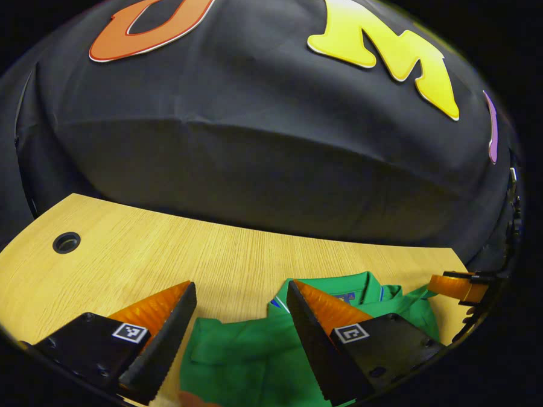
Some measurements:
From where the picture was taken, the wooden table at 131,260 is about 18cm away.
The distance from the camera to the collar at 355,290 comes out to 22cm.
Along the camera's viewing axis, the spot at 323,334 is 7cm out.
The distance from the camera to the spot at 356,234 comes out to 33cm.
